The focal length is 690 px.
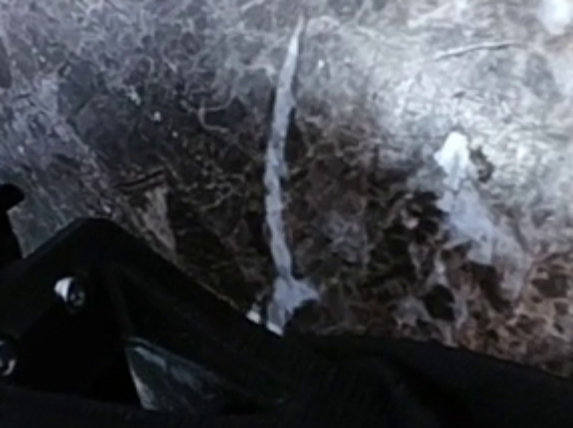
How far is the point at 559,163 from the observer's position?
77 mm

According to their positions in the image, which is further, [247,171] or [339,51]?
[247,171]

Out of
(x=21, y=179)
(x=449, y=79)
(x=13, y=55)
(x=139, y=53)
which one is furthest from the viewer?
(x=21, y=179)

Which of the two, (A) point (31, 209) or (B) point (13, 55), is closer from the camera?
(B) point (13, 55)

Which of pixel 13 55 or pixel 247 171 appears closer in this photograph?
pixel 247 171

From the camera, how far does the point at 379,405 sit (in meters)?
0.099

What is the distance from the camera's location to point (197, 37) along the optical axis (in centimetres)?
12.0

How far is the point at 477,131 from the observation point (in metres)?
0.084

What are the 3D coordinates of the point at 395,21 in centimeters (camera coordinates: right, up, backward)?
(1.4, 2.6, -8.8)

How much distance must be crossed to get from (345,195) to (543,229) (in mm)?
33

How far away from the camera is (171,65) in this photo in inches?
5.03

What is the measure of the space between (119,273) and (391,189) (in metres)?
0.058

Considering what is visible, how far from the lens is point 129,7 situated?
5.21 inches

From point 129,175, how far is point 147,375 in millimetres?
46

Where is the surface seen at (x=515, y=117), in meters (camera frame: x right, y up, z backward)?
(0.028, 0.012, -0.080)

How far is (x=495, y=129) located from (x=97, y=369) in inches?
3.31

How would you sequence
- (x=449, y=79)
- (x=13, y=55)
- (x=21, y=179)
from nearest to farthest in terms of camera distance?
(x=449, y=79), (x=13, y=55), (x=21, y=179)

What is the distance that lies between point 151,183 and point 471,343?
0.261 ft

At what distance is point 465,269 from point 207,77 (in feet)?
0.189

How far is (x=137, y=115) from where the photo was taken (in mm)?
143

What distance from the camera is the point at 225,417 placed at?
3.79 inches

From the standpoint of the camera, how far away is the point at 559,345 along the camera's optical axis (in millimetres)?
84

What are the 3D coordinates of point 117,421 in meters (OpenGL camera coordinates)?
(-0.025, -0.030, -0.095)
